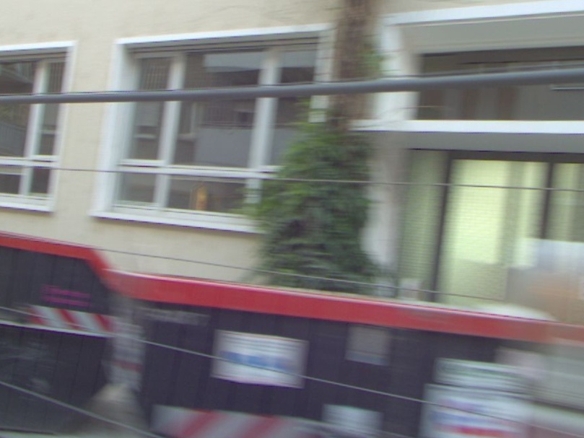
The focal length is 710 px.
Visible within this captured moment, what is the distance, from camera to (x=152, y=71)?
1010 centimetres

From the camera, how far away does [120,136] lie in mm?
8861

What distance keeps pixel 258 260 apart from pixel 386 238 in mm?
1337

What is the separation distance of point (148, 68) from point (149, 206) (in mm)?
1876

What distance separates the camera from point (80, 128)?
29.3 feet

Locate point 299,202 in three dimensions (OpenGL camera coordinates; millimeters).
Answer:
(57, 147, -6785)

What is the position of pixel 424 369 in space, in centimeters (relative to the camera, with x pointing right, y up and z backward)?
(63, -70, -344)

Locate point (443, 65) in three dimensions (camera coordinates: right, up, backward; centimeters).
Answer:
(34, 34, -169)

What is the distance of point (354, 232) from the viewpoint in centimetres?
680

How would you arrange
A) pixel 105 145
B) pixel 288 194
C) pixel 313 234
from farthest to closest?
pixel 105 145 → pixel 288 194 → pixel 313 234

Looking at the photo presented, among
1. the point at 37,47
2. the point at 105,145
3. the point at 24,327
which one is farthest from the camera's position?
the point at 37,47

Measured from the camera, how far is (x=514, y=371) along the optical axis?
355 centimetres

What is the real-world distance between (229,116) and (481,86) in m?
10.4

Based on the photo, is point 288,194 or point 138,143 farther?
point 138,143

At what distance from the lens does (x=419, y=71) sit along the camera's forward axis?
1.75m

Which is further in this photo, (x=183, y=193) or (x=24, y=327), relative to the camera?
(x=183, y=193)

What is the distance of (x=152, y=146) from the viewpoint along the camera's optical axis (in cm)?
1022

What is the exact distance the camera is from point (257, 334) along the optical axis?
124 inches

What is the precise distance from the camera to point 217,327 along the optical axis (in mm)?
3076

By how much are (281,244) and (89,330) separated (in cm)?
224

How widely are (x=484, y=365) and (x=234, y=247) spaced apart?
14.6ft

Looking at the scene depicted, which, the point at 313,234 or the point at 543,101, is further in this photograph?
the point at 313,234

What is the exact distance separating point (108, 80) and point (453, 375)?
6.65 metres
